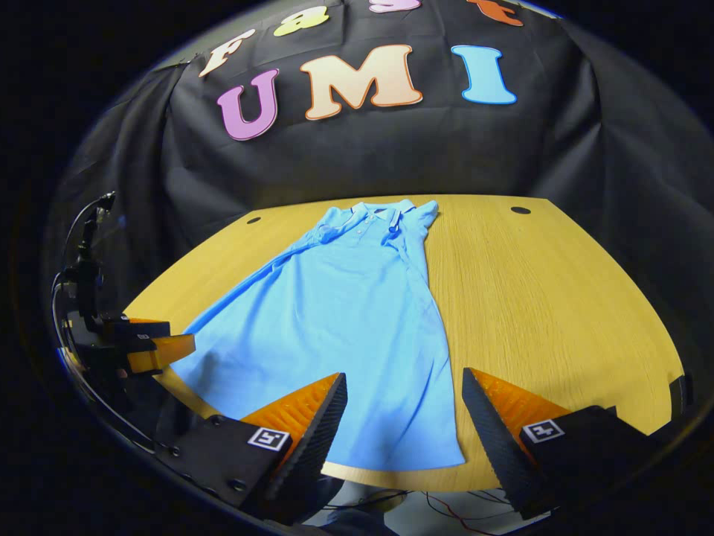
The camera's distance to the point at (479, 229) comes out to 42.6 cm.
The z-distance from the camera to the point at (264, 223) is 70.9 cm.
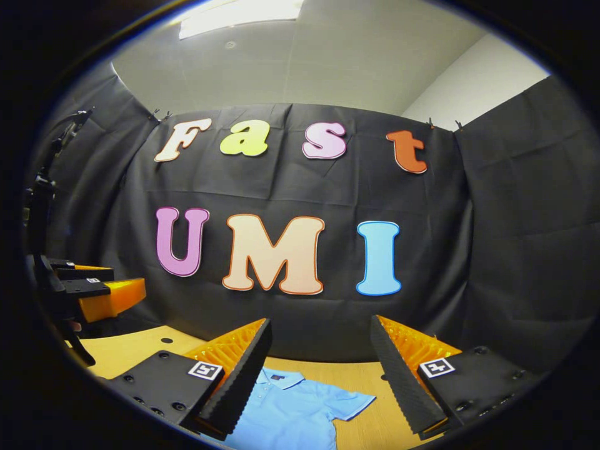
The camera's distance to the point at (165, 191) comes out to 66.3 cm.
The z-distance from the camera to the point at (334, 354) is 58.8 cm.
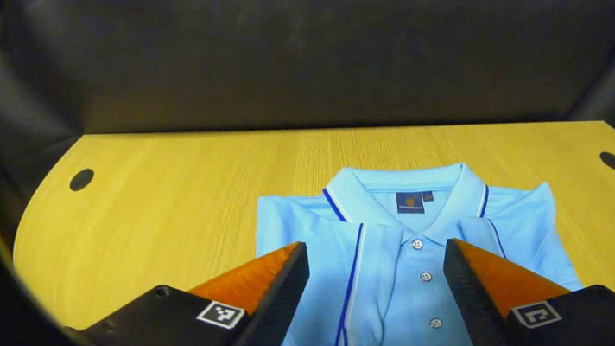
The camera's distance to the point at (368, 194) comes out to 25.2 cm.
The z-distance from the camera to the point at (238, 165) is 32.6 cm.
